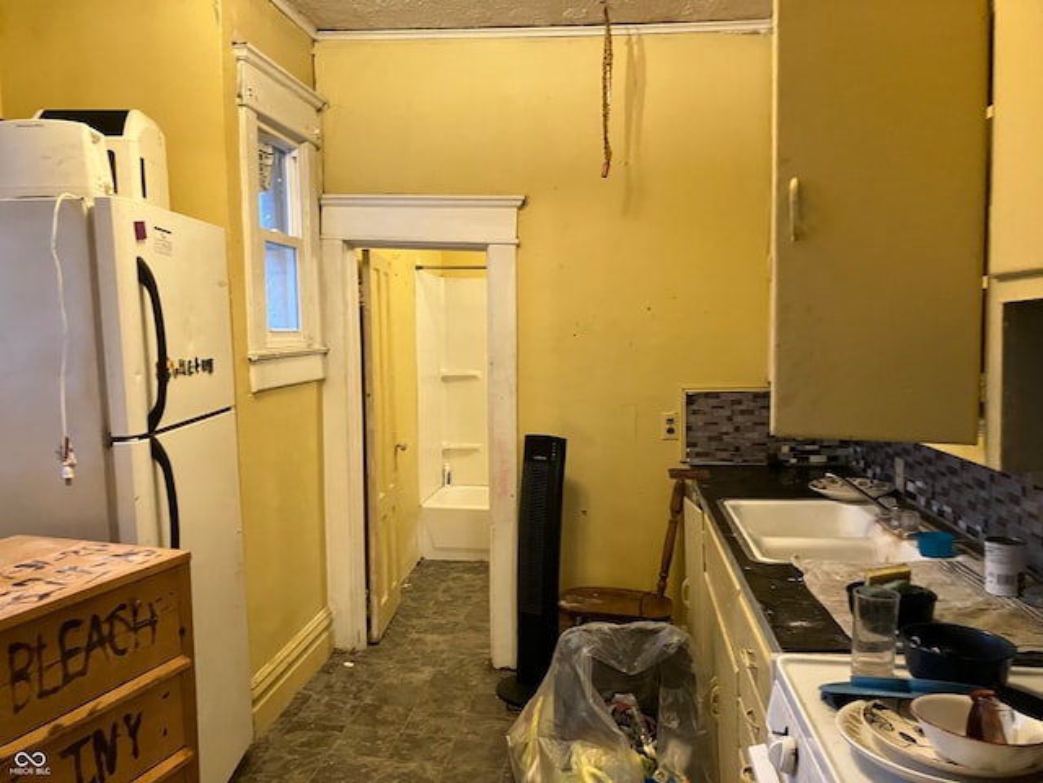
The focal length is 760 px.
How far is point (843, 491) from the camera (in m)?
2.662
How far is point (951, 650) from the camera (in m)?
1.218
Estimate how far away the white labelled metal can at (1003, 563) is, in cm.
161.1
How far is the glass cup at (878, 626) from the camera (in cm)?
126.9
